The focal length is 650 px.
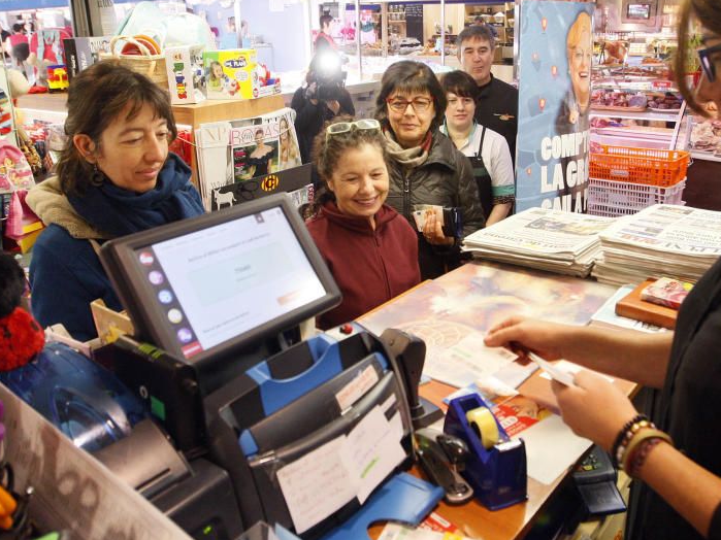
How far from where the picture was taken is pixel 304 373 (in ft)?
3.88

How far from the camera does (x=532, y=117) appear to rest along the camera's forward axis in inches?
129

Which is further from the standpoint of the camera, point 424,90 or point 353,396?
point 424,90

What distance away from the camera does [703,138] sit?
5.10m

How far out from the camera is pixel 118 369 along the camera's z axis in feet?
3.80

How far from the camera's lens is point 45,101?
505 centimetres

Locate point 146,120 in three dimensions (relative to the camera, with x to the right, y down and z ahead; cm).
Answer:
(-66, -47, 205)

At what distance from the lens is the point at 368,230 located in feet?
7.78

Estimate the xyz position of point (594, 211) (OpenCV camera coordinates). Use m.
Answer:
(1.51, -0.38, 4.13)

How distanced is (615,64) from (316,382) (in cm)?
531

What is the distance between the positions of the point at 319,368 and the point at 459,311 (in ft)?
3.33

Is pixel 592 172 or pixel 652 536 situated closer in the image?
pixel 652 536

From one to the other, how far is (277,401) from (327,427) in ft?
0.31

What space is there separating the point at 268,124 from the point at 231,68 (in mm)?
368

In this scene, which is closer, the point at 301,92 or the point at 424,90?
the point at 424,90

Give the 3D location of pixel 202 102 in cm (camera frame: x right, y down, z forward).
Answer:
(-84, -90, 350)

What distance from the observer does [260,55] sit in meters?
11.2

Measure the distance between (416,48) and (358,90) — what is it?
4096 mm

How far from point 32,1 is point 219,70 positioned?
6314 millimetres

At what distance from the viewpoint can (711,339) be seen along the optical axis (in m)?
0.97

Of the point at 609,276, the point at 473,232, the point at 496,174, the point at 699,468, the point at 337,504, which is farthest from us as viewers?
the point at 496,174

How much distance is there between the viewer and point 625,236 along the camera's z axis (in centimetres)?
233

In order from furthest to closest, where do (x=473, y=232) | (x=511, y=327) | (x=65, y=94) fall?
(x=65, y=94) → (x=473, y=232) → (x=511, y=327)
